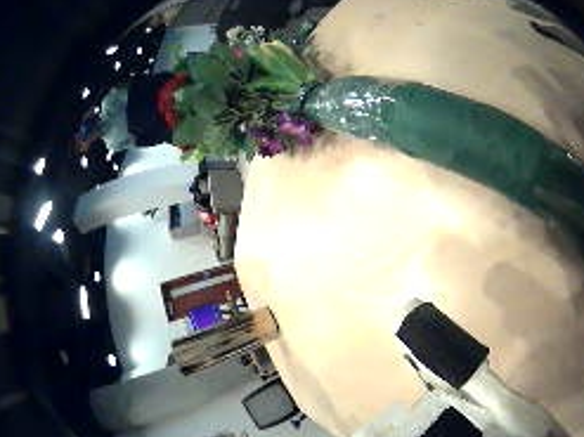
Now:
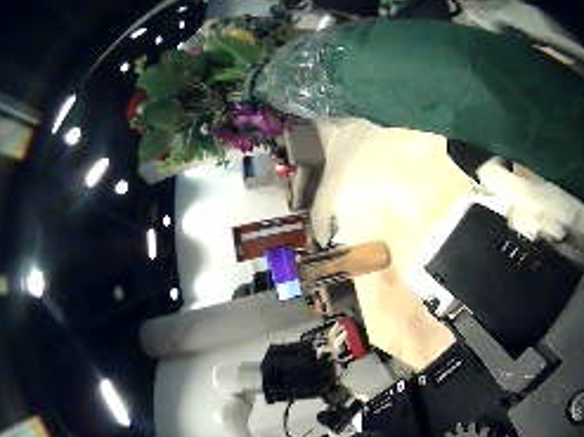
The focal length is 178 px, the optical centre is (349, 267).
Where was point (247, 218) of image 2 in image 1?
[174, 273]
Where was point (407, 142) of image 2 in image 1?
[261, 187]
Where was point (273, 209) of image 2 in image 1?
[199, 261]
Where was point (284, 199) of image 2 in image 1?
[211, 249]
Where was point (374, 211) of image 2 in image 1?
[255, 271]
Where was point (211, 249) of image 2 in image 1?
[143, 307]
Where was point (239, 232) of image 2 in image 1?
[168, 288]
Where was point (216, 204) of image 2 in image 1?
[142, 258]
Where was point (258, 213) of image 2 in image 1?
[185, 267]
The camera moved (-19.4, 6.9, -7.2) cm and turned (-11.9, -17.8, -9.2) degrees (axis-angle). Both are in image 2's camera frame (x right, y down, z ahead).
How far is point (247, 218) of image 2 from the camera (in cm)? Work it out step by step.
In image 1: (174, 273)
Lens distortion: too large to triangulate
Depth by eye ≈ 379.4 cm
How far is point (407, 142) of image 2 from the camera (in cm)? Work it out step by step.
In image 1: (261, 187)
Lens distortion: too large to triangulate
Depth by eye ≈ 38.6 cm
